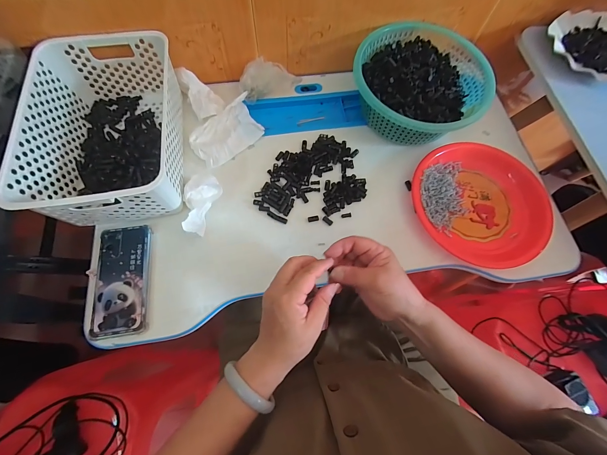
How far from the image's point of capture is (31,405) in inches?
21.66

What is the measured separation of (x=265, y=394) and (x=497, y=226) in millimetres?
460

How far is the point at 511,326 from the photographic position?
0.62m

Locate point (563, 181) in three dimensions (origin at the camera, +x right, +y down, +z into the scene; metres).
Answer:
(1.497, -0.267, 1.563)

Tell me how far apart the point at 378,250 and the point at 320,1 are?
1.480ft

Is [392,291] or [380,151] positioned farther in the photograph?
[380,151]

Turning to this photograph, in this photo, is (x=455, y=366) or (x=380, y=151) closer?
(x=455, y=366)

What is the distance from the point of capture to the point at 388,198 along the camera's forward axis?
0.48 m

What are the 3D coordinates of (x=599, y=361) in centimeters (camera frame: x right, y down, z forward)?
(65.2, 29.6, 59.9)

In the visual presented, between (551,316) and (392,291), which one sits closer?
(392,291)

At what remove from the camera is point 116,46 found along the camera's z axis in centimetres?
48.3

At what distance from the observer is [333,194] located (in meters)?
0.47

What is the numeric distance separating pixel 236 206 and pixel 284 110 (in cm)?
27.2

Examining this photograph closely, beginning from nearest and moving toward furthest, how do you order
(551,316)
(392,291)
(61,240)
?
(392,291) < (61,240) < (551,316)

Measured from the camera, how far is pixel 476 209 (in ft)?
1.60

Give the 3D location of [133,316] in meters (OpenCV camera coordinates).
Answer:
(-0.245, 0.128, 0.393)

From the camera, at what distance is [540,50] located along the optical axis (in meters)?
0.57

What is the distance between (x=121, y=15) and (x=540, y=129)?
1.48m

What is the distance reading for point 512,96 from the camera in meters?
1.70

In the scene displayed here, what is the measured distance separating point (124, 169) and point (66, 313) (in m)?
0.26

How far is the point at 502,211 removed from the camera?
0.49 m

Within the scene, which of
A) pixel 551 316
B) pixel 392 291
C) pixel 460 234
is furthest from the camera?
pixel 551 316

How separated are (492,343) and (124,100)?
0.94 metres
